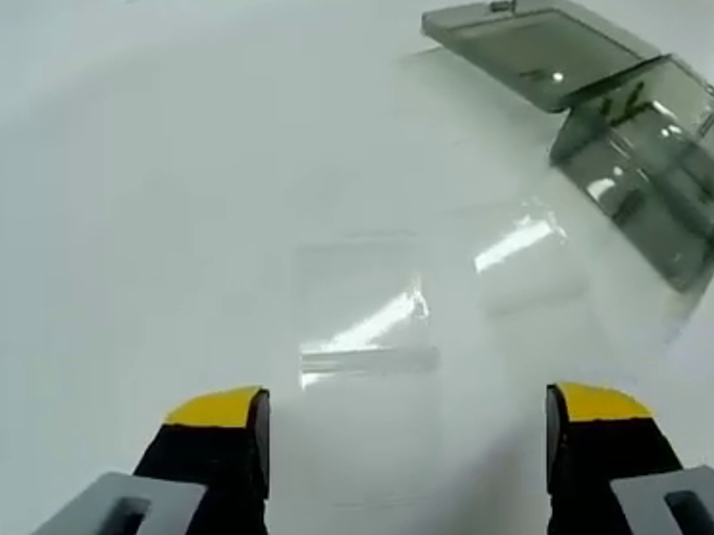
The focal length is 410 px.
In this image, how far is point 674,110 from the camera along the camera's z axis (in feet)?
0.751

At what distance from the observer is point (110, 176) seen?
7.66 inches

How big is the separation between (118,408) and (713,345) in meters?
0.285

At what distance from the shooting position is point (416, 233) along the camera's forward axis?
0.601ft

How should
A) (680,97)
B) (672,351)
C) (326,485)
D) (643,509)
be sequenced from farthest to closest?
(680,97) → (672,351) → (326,485) → (643,509)

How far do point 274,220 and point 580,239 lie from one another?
0.151m

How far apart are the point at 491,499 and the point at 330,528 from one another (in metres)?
0.059

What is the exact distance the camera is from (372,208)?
189 millimetres

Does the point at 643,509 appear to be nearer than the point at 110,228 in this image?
Yes

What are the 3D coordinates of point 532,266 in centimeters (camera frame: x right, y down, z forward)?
(8.0, 0.1, 17.5)

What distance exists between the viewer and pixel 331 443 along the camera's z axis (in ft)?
0.459

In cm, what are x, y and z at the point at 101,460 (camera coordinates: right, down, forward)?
(-10.6, 8.2, 12.9)

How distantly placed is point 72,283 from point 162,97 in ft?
0.439

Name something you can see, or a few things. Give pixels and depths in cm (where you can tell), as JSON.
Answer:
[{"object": "smoky open plastic box", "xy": [657, 156], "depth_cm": 21.4}, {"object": "clear flat plastic dividers", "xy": [368, 312]}]

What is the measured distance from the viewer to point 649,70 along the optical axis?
0.203m

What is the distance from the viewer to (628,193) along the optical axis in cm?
16.5

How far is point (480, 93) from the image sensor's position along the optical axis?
23.5cm

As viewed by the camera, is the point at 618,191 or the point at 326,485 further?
the point at 618,191
